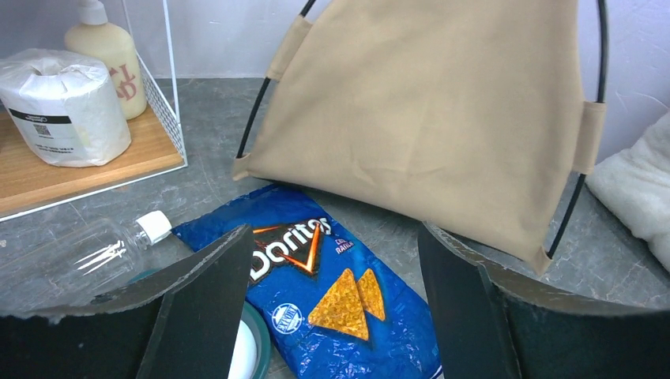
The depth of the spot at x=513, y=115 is 36.1 cm.
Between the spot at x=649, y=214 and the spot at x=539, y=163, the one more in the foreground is the spot at x=539, y=163.
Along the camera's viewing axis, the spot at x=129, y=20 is 54.8 cm out.
